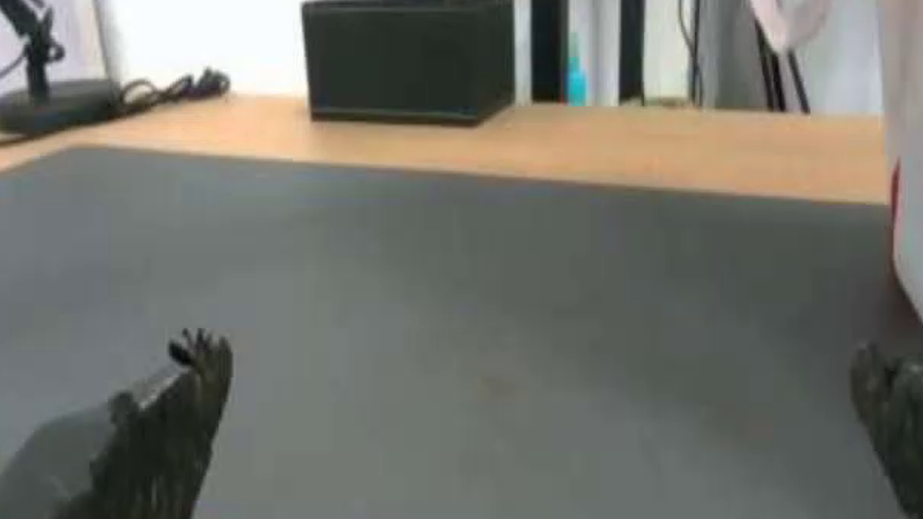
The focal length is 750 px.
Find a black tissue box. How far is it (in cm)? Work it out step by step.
Location: (409, 53)
Edge pixels: (305, 60), (513, 55)
Size in pixels = sqrt((513 - 305)^2 + (60 - 55)^2) = 208 px
Real size ≈ 22.7 cm
Depth = focal length * real size / size in pixels = 750 * 22.7 / 208 = 81.9 cm
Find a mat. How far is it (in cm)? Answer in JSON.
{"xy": [432, 321], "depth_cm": 42.8}
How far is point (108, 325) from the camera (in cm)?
45.3
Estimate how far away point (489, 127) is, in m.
0.77
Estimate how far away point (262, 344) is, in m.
0.42
